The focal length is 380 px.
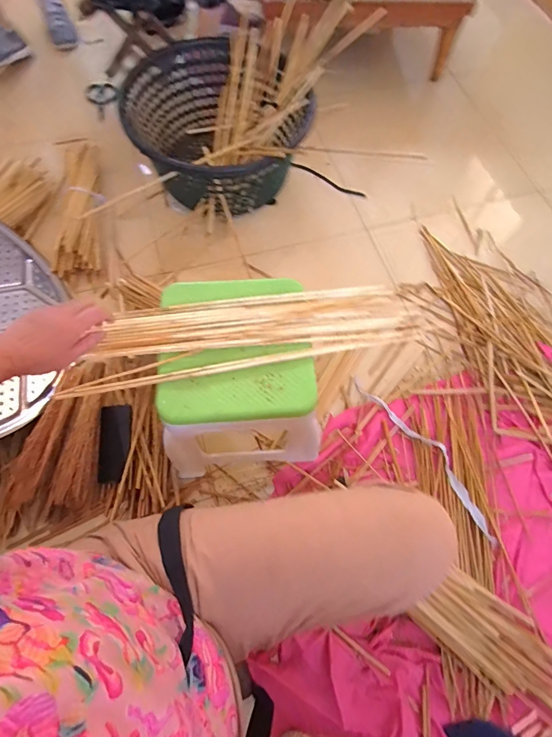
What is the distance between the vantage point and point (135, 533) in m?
0.474

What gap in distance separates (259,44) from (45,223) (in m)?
0.782

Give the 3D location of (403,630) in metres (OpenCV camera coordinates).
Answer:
(0.239, 0.492, 0.712)

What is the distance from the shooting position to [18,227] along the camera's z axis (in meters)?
1.055

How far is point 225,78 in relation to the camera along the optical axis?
45.51 inches

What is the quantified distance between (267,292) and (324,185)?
2.324 ft

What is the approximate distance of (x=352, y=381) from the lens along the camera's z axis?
0.920m

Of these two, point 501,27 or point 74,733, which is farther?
point 501,27

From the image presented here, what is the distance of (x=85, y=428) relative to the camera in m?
0.785

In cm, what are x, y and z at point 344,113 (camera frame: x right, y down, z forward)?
(24.2, -89.4, 133.2)

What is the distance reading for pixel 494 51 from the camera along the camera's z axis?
1689 millimetres

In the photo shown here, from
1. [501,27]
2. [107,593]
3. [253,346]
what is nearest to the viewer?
[107,593]

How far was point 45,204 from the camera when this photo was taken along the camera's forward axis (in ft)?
3.559

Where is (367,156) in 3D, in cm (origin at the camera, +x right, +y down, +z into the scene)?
(30.2, -70.1, 125.4)

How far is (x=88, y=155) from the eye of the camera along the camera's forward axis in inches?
43.88

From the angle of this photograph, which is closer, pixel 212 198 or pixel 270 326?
pixel 270 326

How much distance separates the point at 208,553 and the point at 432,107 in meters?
1.745

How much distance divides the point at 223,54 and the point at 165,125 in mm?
261

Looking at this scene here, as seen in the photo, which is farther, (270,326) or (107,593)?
(270,326)

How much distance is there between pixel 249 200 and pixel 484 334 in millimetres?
727

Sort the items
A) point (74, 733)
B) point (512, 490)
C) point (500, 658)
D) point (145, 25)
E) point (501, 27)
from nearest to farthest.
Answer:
point (74, 733), point (500, 658), point (512, 490), point (145, 25), point (501, 27)

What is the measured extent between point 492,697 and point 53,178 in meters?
1.595

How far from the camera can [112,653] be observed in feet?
0.807
